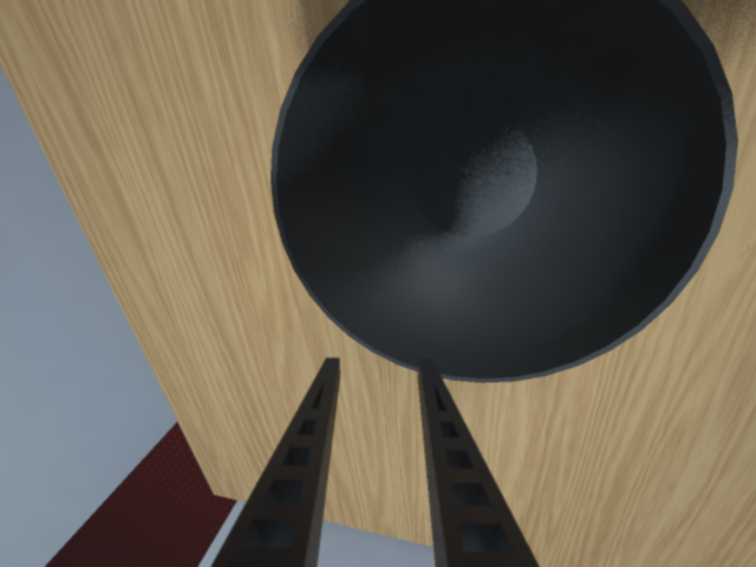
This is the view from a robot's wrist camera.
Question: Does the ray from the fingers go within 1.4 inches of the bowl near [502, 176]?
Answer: No

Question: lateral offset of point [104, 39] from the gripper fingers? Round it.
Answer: Left 7 inches

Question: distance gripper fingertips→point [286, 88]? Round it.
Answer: 8 inches

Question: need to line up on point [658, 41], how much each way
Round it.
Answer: Right 4 inches, then up 3 inches

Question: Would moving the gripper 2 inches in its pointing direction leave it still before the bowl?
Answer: Yes

